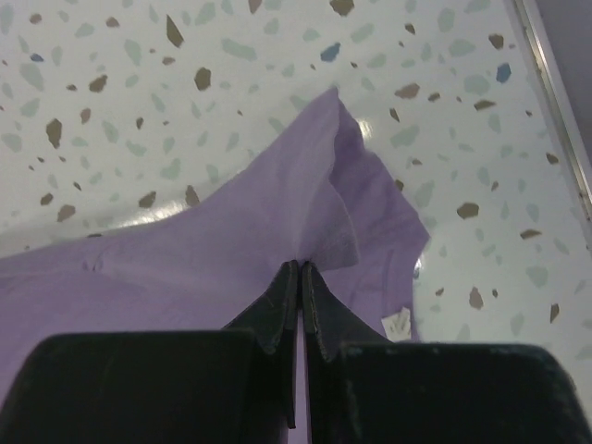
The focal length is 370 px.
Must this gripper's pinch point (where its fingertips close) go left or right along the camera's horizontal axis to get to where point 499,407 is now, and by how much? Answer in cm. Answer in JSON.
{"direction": "right", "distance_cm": 1.8}

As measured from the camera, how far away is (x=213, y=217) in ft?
1.046

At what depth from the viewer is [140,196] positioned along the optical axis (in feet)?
1.051

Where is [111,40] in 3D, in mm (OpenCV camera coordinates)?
(-163, -159, 305)

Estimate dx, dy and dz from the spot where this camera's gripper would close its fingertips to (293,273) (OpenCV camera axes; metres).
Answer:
(-0.002, -0.002, -0.021)

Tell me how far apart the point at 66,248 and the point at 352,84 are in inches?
11.52

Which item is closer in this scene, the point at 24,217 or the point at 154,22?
the point at 154,22

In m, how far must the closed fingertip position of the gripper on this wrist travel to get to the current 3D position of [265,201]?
0.165

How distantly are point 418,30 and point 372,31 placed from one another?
0.038 meters

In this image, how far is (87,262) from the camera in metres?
0.328

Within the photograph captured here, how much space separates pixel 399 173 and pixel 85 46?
28.8cm

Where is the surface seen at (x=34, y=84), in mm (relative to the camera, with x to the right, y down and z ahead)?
(-232, -124, 311)

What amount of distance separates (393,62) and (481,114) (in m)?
0.086

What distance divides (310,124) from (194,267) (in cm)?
15.9

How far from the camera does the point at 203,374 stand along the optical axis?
32 millimetres

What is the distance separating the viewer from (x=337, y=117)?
0.298 meters

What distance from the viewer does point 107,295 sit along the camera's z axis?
0.333 meters

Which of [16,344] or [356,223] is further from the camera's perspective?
[16,344]

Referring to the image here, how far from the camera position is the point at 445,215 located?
316 mm

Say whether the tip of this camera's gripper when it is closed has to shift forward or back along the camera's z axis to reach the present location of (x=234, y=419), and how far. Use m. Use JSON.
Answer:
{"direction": "back", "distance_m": 0.118}

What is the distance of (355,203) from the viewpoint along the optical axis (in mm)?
308

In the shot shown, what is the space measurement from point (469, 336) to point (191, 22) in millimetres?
365

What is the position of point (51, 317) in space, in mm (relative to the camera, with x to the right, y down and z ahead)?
(-236, 84, 336)

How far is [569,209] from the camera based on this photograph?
1.026ft
